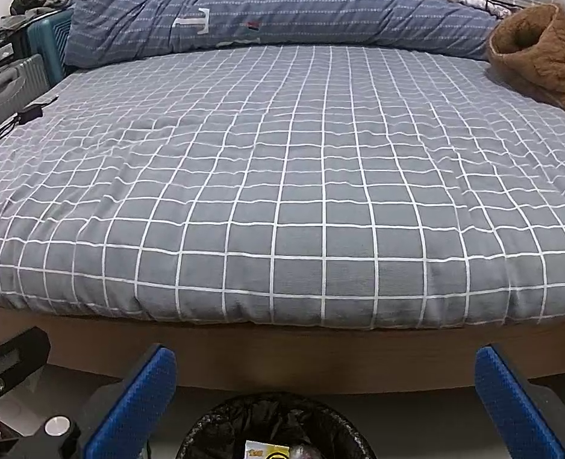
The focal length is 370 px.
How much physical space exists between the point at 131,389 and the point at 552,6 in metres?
1.047

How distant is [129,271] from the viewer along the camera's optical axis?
377mm

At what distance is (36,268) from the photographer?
39.5cm

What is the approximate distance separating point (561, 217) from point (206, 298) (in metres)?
0.424

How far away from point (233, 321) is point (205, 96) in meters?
0.524

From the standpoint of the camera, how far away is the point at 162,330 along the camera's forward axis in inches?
16.91

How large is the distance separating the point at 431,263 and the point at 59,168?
561 mm

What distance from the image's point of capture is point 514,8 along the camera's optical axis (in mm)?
893

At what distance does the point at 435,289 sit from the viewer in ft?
1.116

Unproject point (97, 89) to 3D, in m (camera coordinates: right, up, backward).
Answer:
(-0.531, 0.393, -0.903)

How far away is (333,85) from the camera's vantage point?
29.27 inches

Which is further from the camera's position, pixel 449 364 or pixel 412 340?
pixel 449 364

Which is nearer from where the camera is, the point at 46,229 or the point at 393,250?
the point at 393,250

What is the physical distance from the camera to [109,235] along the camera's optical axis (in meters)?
0.395

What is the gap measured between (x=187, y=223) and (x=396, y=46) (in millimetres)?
956

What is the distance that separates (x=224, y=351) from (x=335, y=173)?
0.262m

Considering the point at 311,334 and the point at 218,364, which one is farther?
the point at 218,364

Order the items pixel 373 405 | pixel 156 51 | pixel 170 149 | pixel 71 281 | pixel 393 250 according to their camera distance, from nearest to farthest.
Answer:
1. pixel 393 250
2. pixel 71 281
3. pixel 170 149
4. pixel 373 405
5. pixel 156 51

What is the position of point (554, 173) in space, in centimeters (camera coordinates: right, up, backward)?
(40.0, 9.0, -44.0)

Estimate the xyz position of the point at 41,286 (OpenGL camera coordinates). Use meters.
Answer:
(-0.307, -0.066, -0.395)

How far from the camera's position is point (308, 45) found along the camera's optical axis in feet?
3.492

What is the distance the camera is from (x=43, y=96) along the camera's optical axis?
3.134ft

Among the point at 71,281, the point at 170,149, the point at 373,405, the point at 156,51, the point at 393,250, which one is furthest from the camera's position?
the point at 156,51
